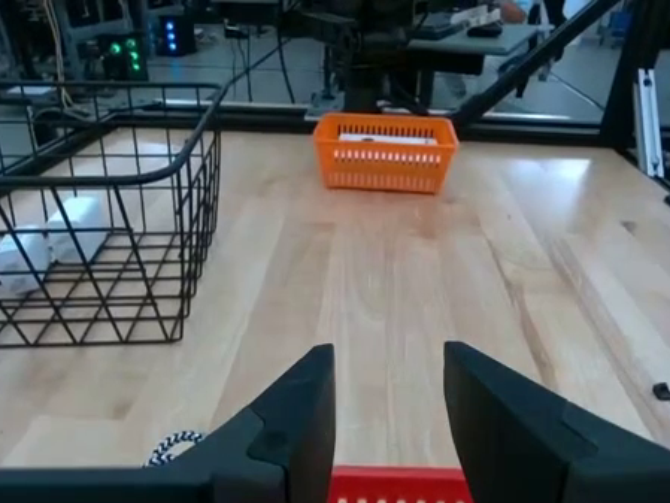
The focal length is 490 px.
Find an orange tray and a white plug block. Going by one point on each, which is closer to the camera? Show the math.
Orange tray: at (369, 163), depth ≈ 51.4 cm
White plug block: at (17, 282), depth ≈ 35.5 cm
Comparison: 35.5 < 51.4
Answer: white plug block
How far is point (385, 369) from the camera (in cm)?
29.8
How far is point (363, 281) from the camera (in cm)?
38.2
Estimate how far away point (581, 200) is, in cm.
52.6
